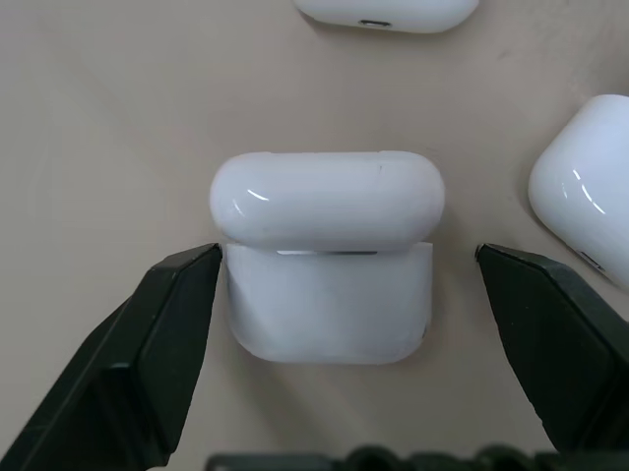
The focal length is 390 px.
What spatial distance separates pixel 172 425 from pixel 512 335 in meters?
0.07

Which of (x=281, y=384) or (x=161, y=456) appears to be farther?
(x=281, y=384)

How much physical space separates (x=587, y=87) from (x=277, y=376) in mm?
109

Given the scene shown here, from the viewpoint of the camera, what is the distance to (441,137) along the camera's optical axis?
0.10 meters

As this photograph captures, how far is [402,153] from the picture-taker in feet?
0.27

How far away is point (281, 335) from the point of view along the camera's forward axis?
0.289ft

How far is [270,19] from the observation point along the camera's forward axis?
106 millimetres

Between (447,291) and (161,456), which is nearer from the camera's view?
(161,456)

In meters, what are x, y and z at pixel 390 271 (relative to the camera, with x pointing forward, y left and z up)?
(0.087, -0.017, -0.008)

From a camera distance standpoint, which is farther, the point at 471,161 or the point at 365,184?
the point at 471,161

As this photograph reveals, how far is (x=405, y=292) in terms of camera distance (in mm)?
87

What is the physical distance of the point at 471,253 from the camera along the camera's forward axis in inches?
3.87

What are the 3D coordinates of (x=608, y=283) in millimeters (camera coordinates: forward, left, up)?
(96, -74, -12)

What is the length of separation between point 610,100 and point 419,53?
1.82 inches

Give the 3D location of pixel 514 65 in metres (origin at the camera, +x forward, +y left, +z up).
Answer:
(0.099, -0.052, 0.044)

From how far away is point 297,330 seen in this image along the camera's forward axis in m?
0.09

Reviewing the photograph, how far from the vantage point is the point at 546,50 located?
9.9 centimetres

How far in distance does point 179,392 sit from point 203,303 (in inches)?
0.81

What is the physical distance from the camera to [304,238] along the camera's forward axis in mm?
80

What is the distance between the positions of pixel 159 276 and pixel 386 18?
0.08 meters

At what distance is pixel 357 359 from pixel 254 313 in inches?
1.02
